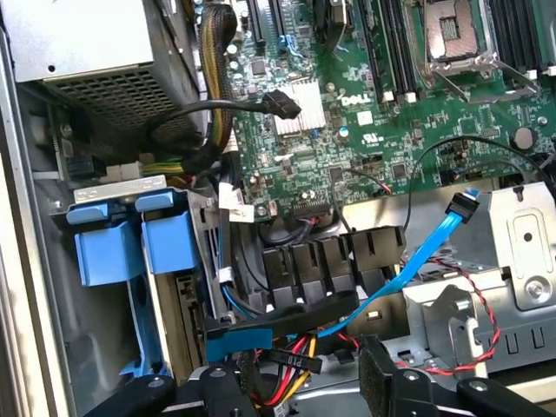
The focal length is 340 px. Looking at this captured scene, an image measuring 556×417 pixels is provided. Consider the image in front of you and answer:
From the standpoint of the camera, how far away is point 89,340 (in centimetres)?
17.8

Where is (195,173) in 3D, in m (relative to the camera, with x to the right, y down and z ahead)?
(-0.059, -0.028, 0.244)

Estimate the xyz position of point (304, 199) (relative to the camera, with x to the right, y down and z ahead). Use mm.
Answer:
(24, -12, 303)

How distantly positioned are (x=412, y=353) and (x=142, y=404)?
200mm

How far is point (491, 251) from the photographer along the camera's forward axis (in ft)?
0.79

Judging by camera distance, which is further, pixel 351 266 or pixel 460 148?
pixel 460 148

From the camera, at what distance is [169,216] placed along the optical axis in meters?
0.17

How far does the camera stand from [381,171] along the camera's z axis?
314 mm

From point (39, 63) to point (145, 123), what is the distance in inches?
3.28

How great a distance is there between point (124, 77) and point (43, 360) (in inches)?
5.30

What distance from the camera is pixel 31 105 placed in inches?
6.43

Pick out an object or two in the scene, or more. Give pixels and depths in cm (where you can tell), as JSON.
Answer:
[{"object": "flat blue cable", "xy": [416, 257]}, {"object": "disk", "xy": [108, 255], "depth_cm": 16.5}]

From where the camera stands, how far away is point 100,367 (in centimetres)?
18.5

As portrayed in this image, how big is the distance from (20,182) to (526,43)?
0.42 meters

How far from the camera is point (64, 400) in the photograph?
15.0 cm

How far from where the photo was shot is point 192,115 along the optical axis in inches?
9.88

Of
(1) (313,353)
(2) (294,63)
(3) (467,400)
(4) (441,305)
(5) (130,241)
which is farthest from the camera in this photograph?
(2) (294,63)

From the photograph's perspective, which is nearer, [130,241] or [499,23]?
[130,241]
